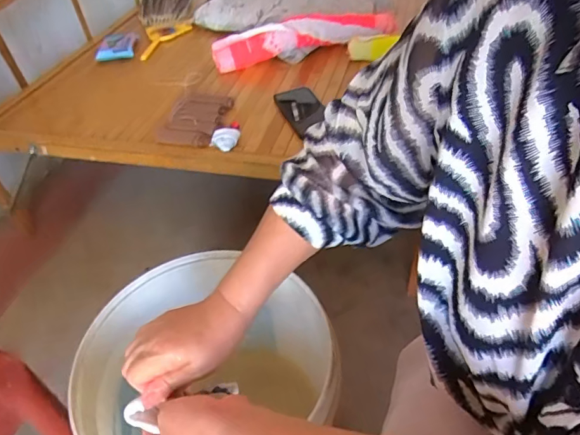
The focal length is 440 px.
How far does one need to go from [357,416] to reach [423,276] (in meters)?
0.597

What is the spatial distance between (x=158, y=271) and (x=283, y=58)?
67.5cm

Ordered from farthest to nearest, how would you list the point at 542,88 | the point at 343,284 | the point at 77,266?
the point at 77,266 → the point at 343,284 → the point at 542,88

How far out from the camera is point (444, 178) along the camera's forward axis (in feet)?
0.827

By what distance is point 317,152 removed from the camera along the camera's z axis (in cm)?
40.1

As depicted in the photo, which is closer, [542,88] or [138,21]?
[542,88]

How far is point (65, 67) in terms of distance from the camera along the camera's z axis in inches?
41.93

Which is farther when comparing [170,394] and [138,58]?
[138,58]

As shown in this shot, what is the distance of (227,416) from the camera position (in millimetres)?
329

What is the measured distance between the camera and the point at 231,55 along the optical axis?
1001 millimetres

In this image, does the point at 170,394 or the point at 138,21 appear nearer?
the point at 170,394

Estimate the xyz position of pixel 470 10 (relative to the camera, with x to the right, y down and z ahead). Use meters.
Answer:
(0.090, -0.103, 0.220)

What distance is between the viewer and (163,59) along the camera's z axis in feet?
3.626

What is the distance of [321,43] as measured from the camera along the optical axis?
3.381 ft

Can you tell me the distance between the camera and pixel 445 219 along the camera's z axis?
0.265m

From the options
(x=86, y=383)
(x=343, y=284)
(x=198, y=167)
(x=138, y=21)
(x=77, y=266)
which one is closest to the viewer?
(x=86, y=383)

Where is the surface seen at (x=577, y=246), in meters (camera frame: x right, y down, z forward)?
(0.121, 0.012, 0.185)

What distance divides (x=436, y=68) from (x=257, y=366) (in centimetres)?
51.0

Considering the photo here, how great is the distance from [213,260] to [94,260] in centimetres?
55.7

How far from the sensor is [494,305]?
0.775ft

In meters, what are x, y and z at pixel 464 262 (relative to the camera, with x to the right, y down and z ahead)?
(0.104, 0.027, 0.264)

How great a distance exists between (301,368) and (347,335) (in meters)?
0.252

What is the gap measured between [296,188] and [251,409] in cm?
18.9
